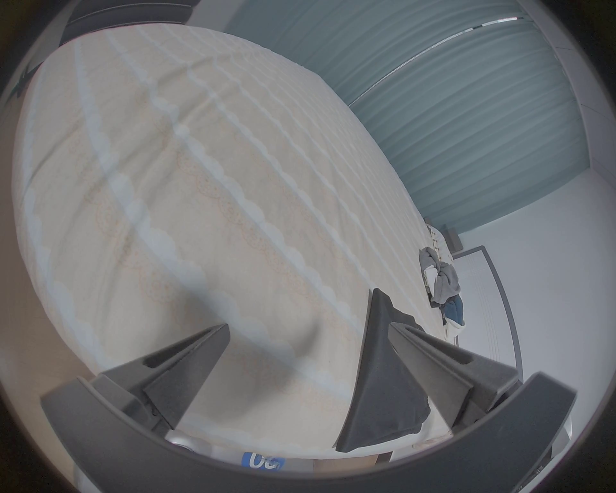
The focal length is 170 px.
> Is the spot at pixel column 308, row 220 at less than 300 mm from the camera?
Yes.
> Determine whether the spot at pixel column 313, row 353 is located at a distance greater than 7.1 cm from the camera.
Yes.
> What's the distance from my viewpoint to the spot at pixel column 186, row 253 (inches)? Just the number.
3.8
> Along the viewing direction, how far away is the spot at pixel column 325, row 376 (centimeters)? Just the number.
13.0
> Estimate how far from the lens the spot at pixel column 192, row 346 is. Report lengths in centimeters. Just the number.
5.5
